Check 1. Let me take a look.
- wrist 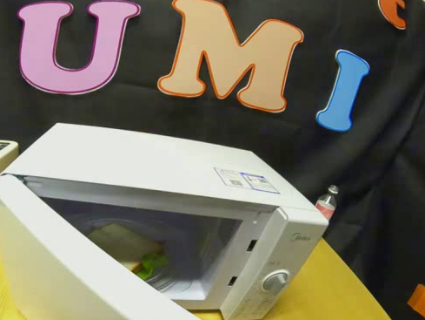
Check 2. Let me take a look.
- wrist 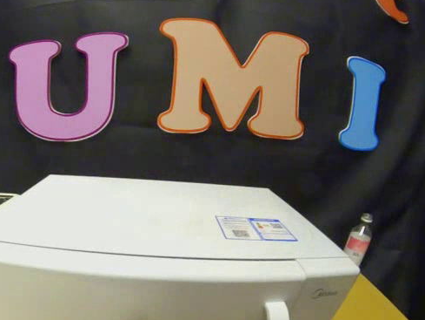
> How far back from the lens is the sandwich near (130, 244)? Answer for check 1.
39.5 cm
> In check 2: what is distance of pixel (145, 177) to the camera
62.2 cm
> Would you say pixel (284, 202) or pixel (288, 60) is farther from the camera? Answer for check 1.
pixel (288, 60)
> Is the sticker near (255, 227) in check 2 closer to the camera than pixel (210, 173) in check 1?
yep
